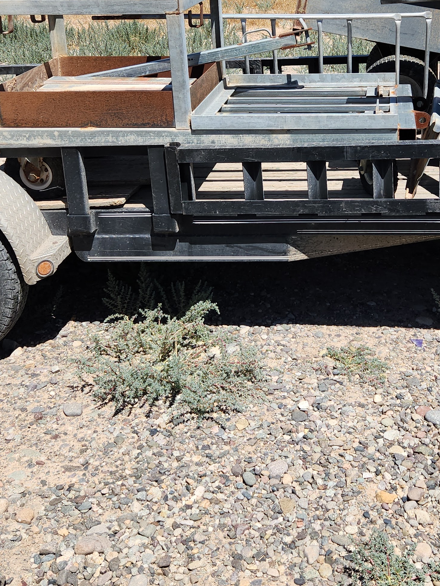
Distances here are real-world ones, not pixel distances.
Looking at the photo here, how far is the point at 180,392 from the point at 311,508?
0.96 meters

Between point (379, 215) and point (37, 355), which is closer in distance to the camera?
point (379, 215)

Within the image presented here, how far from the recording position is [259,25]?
47.4ft

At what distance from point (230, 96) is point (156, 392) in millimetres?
1895

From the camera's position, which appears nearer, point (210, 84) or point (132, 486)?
point (132, 486)

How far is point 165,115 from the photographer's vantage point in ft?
12.2

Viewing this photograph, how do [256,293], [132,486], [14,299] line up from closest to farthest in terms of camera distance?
[132,486], [14,299], [256,293]

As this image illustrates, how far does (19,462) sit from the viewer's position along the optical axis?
11.8 feet

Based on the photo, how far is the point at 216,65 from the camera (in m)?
4.69

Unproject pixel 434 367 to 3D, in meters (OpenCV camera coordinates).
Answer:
(1.10, 0.38, 3.96)

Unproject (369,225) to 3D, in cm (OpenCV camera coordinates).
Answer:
(74, -33, 373)

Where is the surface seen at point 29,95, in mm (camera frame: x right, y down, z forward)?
(-933, -972, 3755)

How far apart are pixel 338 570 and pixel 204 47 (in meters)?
9.45

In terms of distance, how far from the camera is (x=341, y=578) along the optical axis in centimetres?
288

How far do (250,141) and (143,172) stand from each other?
125 centimetres

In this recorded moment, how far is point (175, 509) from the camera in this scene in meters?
3.24

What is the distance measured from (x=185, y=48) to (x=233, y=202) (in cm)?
79

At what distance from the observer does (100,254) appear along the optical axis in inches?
158

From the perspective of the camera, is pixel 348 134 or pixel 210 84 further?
pixel 210 84

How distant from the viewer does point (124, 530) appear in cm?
316

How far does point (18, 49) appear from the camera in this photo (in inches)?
459

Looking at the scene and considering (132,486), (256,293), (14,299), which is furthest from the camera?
(256,293)

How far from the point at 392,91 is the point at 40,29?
11.3 m
